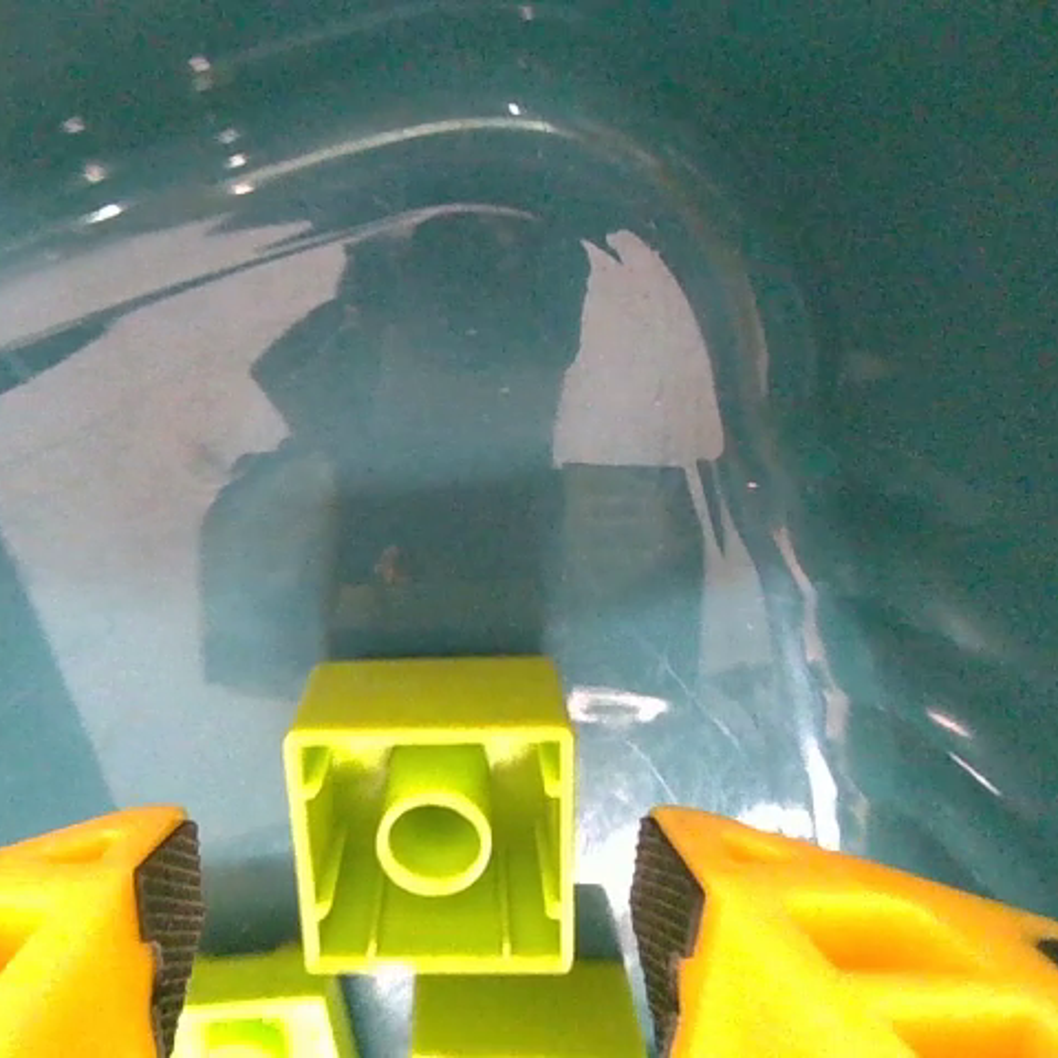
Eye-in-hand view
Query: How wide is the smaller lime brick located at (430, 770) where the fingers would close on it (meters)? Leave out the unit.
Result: 0.031
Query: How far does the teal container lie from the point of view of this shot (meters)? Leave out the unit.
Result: 0.106
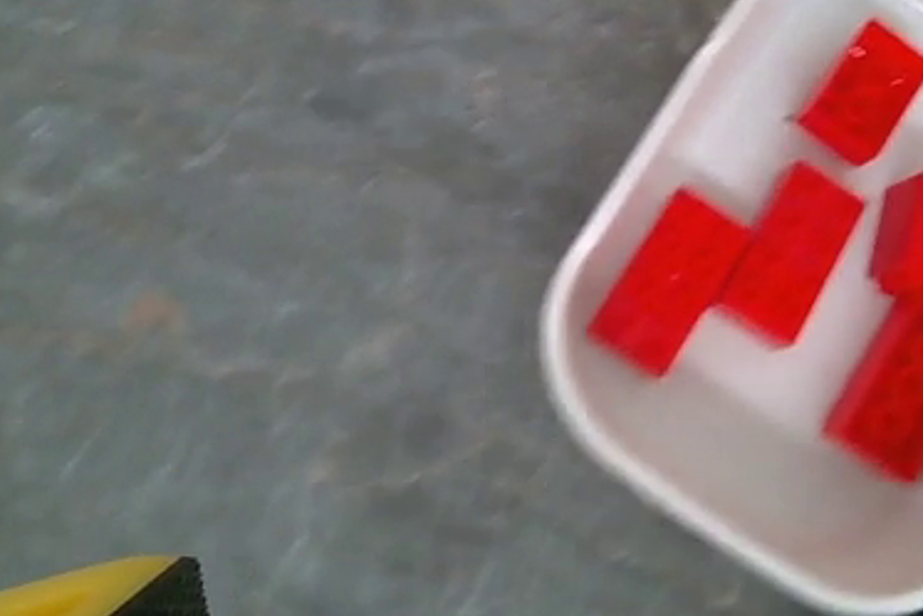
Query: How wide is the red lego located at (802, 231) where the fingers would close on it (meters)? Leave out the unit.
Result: 0.030
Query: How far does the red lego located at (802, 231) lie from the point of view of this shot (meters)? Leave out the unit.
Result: 0.355
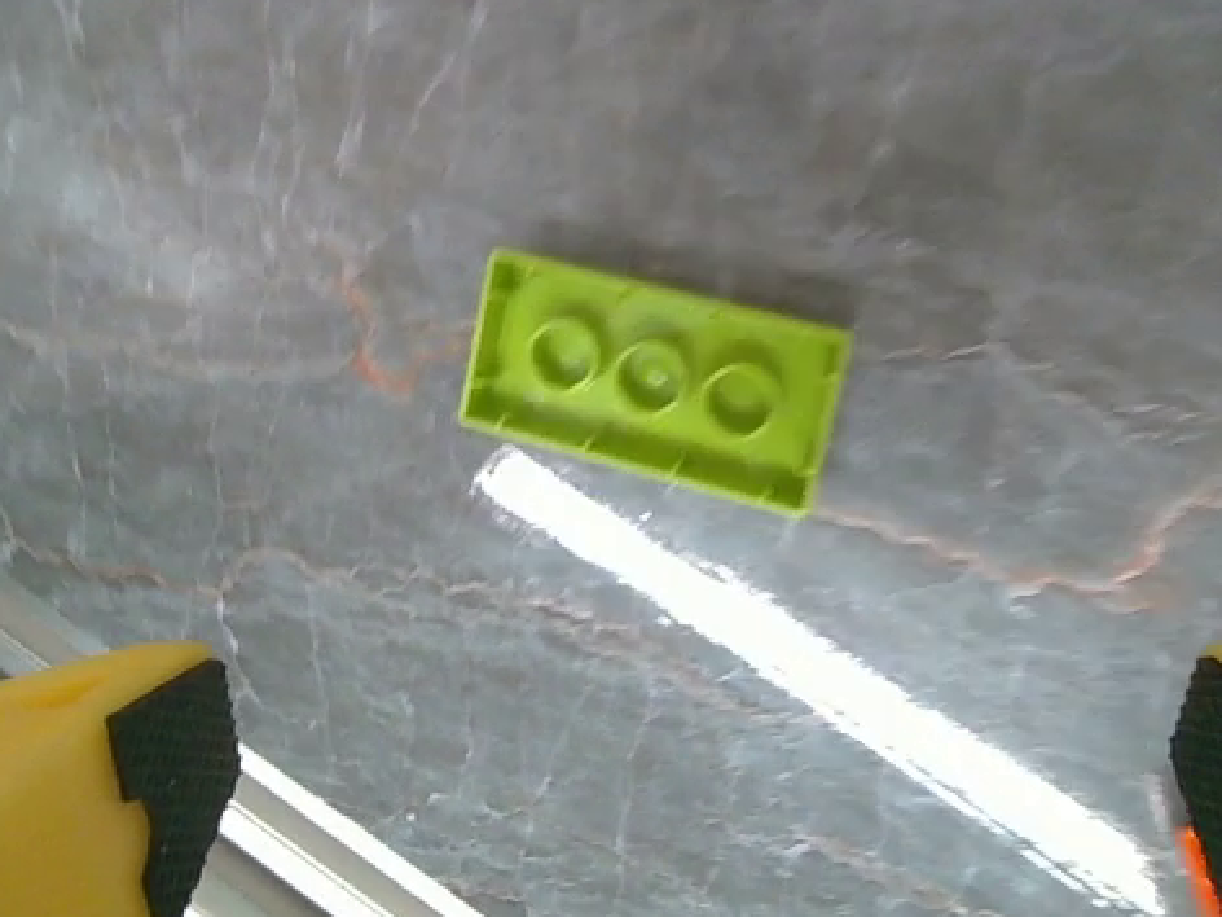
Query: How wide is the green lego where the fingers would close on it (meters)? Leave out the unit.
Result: 0.032
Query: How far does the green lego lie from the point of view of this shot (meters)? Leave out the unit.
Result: 0.172
